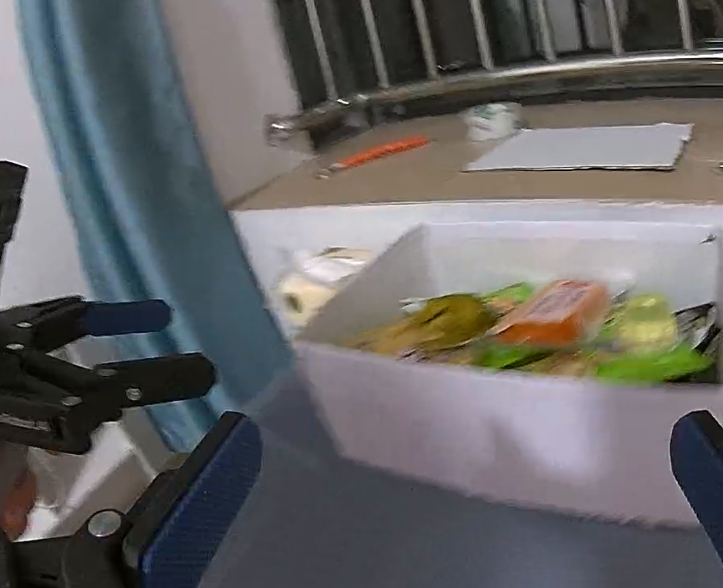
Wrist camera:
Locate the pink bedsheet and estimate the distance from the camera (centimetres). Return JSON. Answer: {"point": null, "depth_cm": null}
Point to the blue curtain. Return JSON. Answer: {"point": [100, 81]}
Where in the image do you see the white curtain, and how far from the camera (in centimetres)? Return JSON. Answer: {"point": null, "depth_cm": null}
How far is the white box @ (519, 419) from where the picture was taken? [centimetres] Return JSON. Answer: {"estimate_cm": 26.0}
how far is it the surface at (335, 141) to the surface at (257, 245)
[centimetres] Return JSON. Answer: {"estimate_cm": 41.7}
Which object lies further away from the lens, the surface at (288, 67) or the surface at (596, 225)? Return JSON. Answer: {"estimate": "surface at (288, 67)"}
